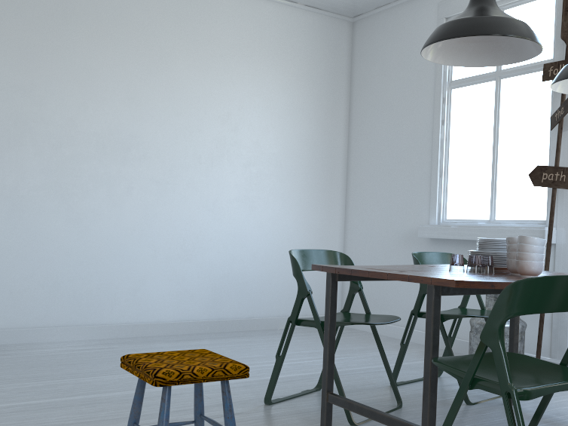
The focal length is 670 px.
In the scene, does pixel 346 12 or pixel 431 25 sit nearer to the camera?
pixel 431 25

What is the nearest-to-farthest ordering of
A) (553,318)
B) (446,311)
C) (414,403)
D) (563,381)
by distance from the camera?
(563,381), (414,403), (446,311), (553,318)

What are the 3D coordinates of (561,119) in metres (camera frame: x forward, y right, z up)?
(5.38, 2.24, 0.75)

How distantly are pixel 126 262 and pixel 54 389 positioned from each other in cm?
226

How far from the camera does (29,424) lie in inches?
142

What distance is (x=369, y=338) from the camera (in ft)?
23.2

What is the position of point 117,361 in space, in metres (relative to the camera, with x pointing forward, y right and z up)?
(5.37, -1.34, -1.20)

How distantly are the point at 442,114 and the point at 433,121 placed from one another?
12 centimetres

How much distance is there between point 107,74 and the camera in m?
6.46

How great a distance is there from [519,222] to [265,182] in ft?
9.07

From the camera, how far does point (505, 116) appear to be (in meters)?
6.15

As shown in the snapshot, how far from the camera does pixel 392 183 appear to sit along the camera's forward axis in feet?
24.0

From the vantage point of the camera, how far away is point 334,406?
424cm

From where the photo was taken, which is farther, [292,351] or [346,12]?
[346,12]

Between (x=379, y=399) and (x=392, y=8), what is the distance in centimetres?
467

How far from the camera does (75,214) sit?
20.6ft

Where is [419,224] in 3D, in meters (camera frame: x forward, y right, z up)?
(6.94, 1.41, -0.12)

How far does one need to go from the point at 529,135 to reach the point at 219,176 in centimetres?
311

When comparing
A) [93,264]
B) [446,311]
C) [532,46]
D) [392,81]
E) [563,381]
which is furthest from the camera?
[392,81]

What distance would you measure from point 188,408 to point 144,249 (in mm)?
2841

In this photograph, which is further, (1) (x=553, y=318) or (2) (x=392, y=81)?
(2) (x=392, y=81)

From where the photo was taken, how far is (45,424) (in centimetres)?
362

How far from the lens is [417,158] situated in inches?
276
